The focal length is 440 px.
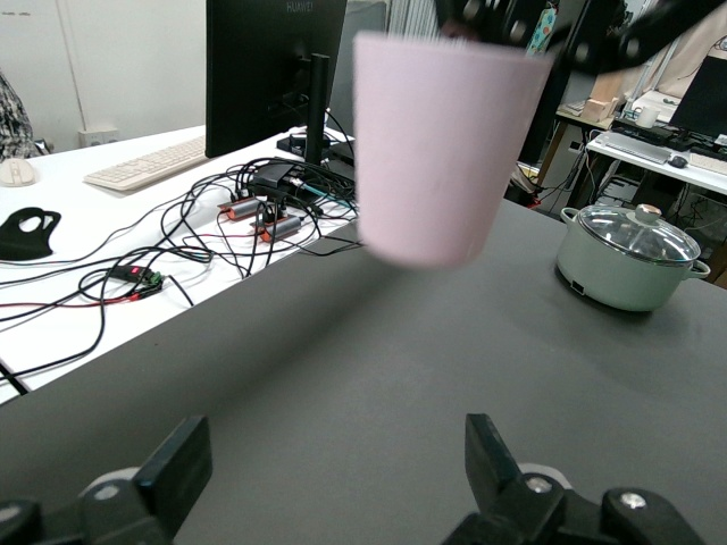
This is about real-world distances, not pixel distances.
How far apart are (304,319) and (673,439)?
59.9 cm

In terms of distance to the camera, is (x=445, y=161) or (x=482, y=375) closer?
(x=445, y=161)

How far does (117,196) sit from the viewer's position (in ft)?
3.187

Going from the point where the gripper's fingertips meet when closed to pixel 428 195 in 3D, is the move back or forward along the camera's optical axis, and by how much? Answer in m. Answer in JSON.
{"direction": "forward", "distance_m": 0.055}

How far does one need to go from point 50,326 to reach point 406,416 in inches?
21.26

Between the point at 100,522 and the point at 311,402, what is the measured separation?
0.531m

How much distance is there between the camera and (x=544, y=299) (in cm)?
90.8

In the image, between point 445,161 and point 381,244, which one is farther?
point 381,244

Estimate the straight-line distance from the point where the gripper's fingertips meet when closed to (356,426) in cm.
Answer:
44.7

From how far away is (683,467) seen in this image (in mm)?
621

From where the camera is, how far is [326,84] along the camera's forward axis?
984mm

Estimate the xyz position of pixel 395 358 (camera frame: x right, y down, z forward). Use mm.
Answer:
(46, 129, 703)

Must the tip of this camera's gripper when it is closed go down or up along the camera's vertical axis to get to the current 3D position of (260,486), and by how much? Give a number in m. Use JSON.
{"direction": "down", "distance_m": 0.179}

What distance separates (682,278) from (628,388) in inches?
12.02

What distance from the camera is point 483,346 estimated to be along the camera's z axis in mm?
760

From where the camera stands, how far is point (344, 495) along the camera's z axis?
1.677 ft

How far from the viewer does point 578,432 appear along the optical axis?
642mm

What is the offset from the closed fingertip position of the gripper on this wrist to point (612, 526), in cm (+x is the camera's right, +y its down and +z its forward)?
(6.3, -0.9, -7.1)

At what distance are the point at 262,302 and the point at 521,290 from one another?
0.530m

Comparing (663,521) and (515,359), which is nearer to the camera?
(663,521)

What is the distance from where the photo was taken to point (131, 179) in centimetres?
101.5

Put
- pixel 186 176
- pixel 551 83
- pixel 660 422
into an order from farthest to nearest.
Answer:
pixel 186 176, pixel 660 422, pixel 551 83

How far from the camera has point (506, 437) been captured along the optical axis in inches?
24.13

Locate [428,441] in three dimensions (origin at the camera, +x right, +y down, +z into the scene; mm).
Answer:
(83, 220, 589)

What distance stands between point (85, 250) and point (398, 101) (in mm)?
803

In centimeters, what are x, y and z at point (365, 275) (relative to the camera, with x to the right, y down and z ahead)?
(-0.4, -0.4, 87.2)

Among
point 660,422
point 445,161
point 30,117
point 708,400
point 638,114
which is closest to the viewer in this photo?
point 445,161
